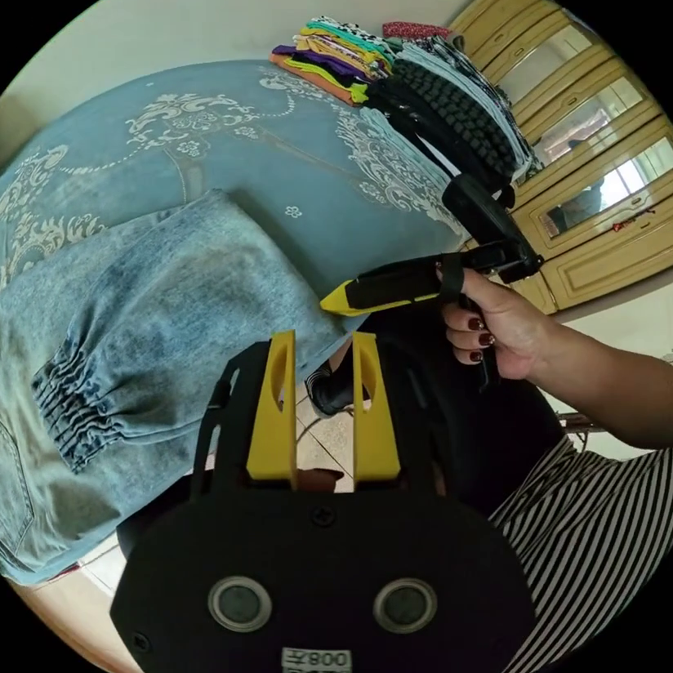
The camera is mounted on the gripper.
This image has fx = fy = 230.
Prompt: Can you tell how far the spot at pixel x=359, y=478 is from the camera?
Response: Somewhere near 6.1 cm.

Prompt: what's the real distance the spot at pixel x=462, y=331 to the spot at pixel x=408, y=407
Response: It comes to 13.9 cm.

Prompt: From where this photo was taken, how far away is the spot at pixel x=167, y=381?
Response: Looks like 18.4 cm.

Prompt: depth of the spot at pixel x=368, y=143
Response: The spot at pixel x=368, y=143 sits about 44.6 cm away.

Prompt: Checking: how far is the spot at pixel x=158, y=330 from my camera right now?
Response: It's 18.3 cm away.

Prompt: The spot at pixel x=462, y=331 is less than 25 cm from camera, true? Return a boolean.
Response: true

